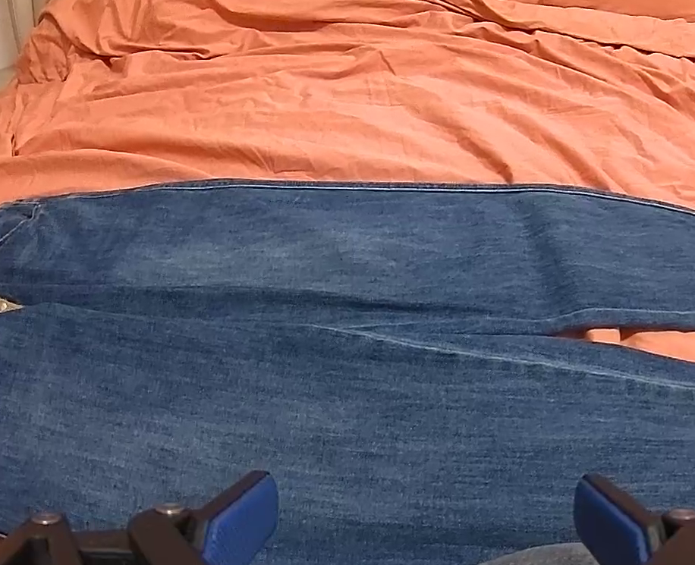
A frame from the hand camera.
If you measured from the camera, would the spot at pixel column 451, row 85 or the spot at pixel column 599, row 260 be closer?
The spot at pixel column 599, row 260.

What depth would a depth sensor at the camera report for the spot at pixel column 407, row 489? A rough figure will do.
300 mm.

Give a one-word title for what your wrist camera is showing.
Jeans

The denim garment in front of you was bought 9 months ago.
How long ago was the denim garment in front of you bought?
9 months ago

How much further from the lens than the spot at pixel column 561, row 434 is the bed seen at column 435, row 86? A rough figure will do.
405 mm.

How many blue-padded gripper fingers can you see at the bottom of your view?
There are two blue-padded gripper fingers.

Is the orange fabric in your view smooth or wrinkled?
Wrinkled

